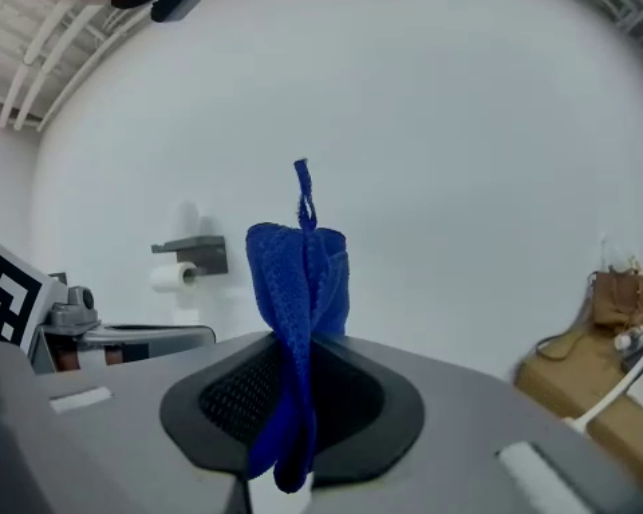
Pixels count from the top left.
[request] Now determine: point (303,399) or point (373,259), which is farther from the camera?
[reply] point (373,259)
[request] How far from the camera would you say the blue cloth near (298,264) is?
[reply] around 0.105 metres
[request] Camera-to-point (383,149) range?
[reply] around 0.444 metres
